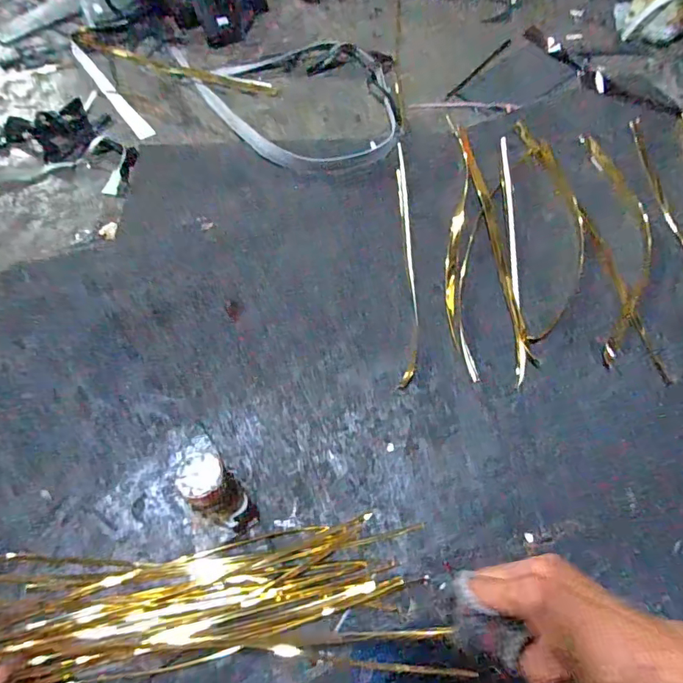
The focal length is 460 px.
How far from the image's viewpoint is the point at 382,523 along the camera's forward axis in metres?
0.60

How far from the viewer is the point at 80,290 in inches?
28.59

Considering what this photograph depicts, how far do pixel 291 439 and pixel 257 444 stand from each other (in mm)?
49

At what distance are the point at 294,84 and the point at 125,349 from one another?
65.5 centimetres

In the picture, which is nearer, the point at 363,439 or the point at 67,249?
the point at 363,439

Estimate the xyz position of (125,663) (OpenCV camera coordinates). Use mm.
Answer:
(-241, 360, 510)

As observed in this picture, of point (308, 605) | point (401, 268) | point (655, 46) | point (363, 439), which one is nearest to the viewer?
point (308, 605)

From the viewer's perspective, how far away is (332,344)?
70.4cm

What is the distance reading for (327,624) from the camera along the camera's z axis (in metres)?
0.55

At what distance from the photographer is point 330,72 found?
3.153 ft

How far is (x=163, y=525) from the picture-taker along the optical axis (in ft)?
1.91

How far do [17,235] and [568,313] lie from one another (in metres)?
0.90

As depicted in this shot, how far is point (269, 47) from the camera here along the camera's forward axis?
101.5 cm

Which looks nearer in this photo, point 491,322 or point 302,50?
point 491,322

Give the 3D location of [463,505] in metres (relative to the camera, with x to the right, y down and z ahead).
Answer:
(0.164, 0.221, 0.613)

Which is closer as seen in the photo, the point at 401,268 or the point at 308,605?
the point at 308,605

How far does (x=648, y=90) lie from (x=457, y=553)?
3.063 feet

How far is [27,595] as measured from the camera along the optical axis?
0.53m

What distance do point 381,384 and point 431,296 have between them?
0.17 m

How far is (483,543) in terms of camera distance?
590mm

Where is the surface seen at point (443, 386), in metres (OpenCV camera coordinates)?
(0.148, 0.066, 0.667)

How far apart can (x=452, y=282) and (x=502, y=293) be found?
0.08 m

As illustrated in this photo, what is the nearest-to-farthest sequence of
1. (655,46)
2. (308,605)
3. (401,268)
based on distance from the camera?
(308,605) → (401,268) → (655,46)
